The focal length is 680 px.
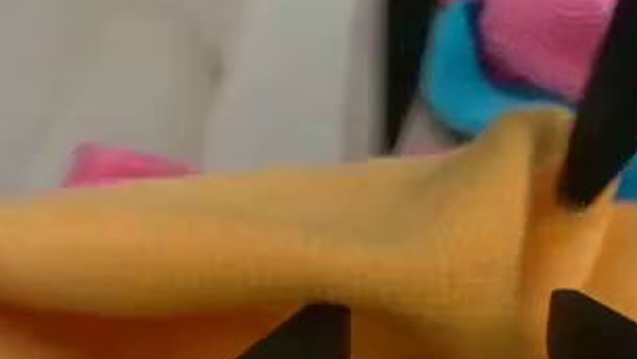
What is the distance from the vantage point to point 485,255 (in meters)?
0.100

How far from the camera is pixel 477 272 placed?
0.099m

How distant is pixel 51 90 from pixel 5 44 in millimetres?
27

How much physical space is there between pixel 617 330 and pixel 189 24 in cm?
21.8

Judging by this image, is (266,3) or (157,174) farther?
(266,3)

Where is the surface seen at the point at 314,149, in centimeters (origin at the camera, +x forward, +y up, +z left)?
(23.6, 1.0, 0.1)

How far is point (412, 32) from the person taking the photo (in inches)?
4.45

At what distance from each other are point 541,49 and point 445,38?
36 mm

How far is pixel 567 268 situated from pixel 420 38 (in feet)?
0.156

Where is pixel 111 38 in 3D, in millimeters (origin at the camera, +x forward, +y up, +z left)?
(255, 51, 73)

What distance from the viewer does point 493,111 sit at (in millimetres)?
237

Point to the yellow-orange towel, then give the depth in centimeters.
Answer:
[510, 165], 11.5 centimeters

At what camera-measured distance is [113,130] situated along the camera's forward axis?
0.228 meters

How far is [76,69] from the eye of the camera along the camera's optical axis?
242mm

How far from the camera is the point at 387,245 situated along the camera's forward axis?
0.337 feet

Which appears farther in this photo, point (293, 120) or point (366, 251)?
point (293, 120)

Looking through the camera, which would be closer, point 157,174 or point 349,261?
point 349,261

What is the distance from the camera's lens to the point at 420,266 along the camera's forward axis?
9.8 cm
